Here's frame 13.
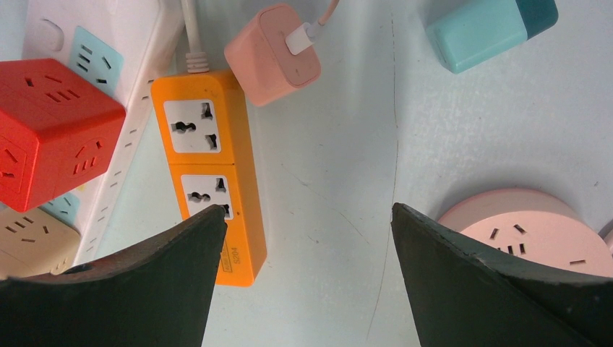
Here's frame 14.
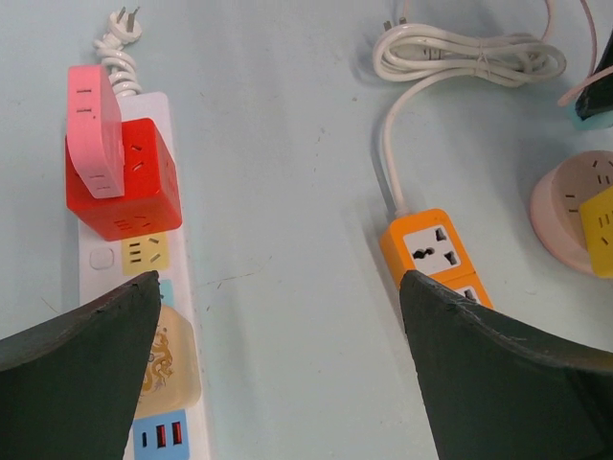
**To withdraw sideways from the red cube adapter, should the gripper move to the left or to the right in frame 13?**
right

